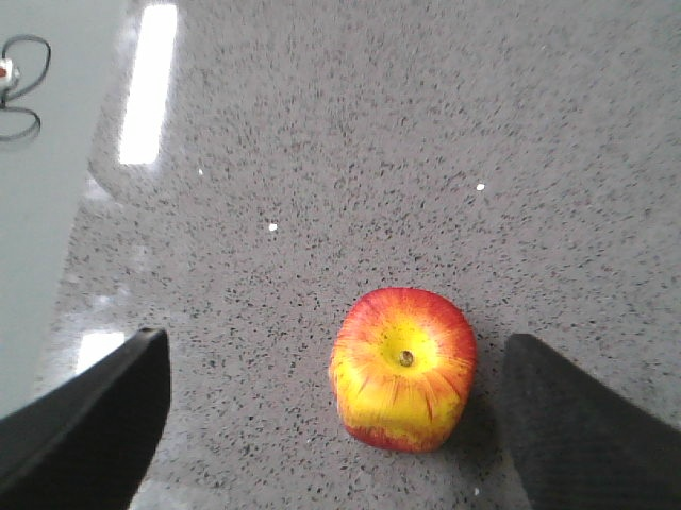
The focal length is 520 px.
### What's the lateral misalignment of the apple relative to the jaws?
2.8cm right.

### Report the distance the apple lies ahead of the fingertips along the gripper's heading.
9.1cm.

